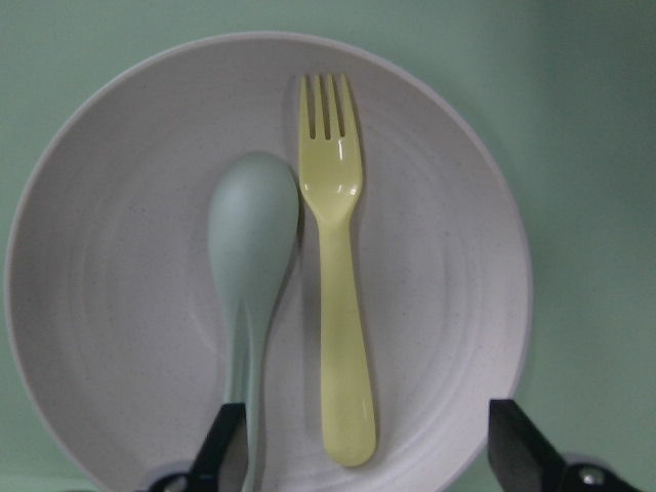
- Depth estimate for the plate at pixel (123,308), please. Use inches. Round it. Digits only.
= 8
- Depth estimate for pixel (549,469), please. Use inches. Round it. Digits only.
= 4
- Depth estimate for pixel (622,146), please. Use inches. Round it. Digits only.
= 8
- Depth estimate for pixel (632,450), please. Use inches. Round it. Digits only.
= 8
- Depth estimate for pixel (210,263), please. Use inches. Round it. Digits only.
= 8
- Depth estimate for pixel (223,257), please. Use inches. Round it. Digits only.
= 7
